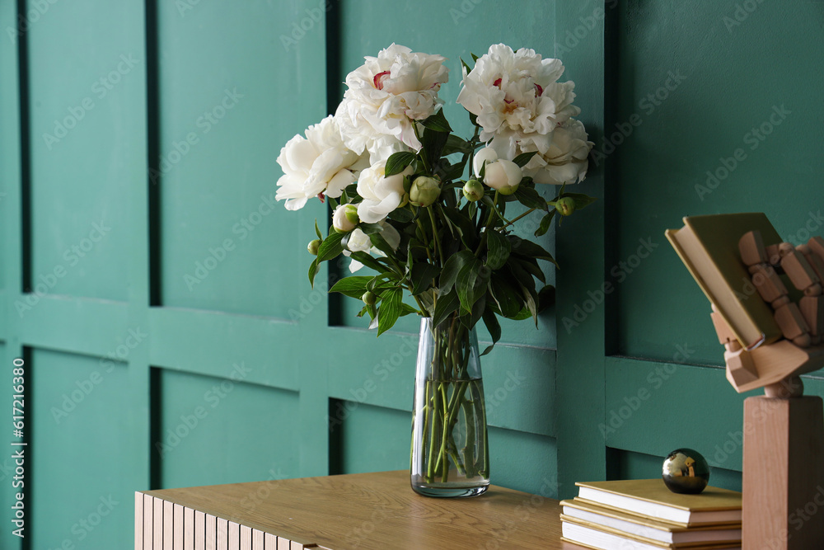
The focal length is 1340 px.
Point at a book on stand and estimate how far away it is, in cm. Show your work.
Location: (728, 270)
Endpoints: (702, 216), (765, 343)
Size in pixels = √((765 − 702)² + (343 − 216)²) = 142 px
Actual size ≈ 15.4 cm
Depth = focal length × actual size ÷ size in pixels = 1340 × 15.4 ÷ 142 = 145.3 cm
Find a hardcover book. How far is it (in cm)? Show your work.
Location: (650, 524)
Endpoints: (564, 510), (739, 541)
Size in pixels = √((739 − 564)² + (541 − 510)²) = 178 px
Actual size ≈ 20.7 cm
Depth = focal length × actual size ÷ size in pixels = 1340 × 20.7 ÷ 178 = 155.8 cm
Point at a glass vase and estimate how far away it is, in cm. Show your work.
Location: (448, 413)
Endpoints: (447, 319), (451, 495)
Size in pixels = √((451 − 447)² + (495 − 319)²) = 176 px
Actual size ≈ 25.2 cm
Depth = focal length × actual size ÷ size in pixels = 1340 × 25.2 ÷ 176 = 191.9 cm
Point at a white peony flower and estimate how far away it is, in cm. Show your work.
Location: (517, 93)
Endpoints: (462, 87), (579, 110)
Size in pixels = √((579 − 462)² + (110 − 87)²) = 119 px
Actual size ≈ 15.9 cm
Depth = focal length × actual size ÷ size in pixels = 1340 × 15.9 ÷ 119 = 179.0 cm
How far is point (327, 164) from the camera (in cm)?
188.2
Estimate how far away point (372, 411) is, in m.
2.382
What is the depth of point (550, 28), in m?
2.010
